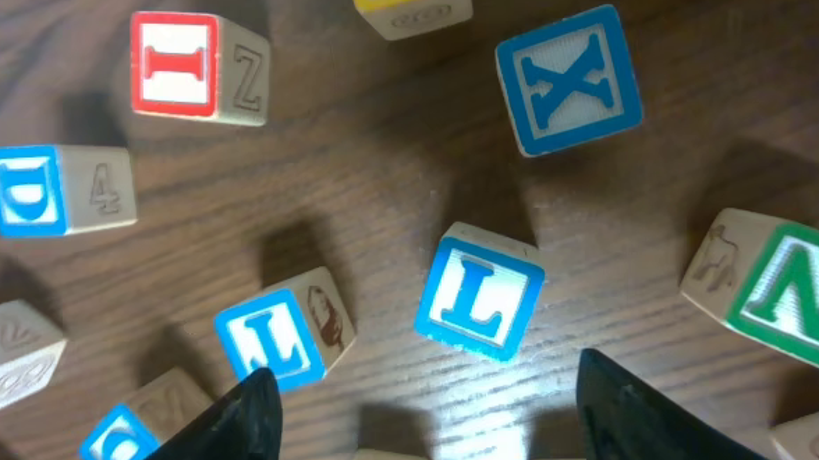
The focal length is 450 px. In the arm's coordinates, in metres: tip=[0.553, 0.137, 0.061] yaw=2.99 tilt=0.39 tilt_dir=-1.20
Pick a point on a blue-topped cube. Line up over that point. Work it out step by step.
Blue-topped cube: at (563, 63)
Going straight down, the gripper lands at: (440, 345)
Offset right in the image ≈ 0.031 m
Offset up in the image ≈ 0.076 m
Image right, in the arm's axes = (cos(yaw), sin(yaw)) = (cos(2.99), sin(2.99)) = (-0.989, 0.151)
Image up, in the arm's axes = (-sin(yaw), cos(yaw)) = (-0.151, -0.989)
Move = offset right × image right + offset up × image up = 0.031 × (-0.989, 0.151) + 0.076 × (-0.151, -0.989) = (-0.042, -0.070) m
New position = tip + move = (0.553, 0.137) + (-0.042, -0.070) = (0.511, 0.067) m
Distance to move = √((-0.042)² + (-0.070)²) = 0.082 m
Lined up to begin with (within 0.02 m)? 0.082 ≥ 0.02, so no
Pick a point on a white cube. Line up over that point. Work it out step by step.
White cube: at (18, 340)
Going straight down, the gripper lands at: (440, 345)
Offset right in the image ≈ -0.174 m
Offset up in the image ≈ -0.016 m
Image right, in the arm's axes = (cos(yaw), sin(yaw)) = (cos(2.99), sin(2.99)) = (-0.989, 0.151)
Image up, in the arm's axes = (-sin(yaw), cos(yaw)) = (-0.151, -0.989)
Move = offset right × image right + offset up × image up = -0.174 × (-0.989, 0.151) + (-0.016) × (-0.151, -0.989) = (0.175, -0.010) m
New position = tip + move = (0.553, 0.137) + (0.175, -0.010) = (0.728, 0.127) m
Distance to move = √(0.175² + (-0.010)²) = 0.175 m
Lined up to begin with (within 0.02 m)? 0.175 ≥ 0.02, so no
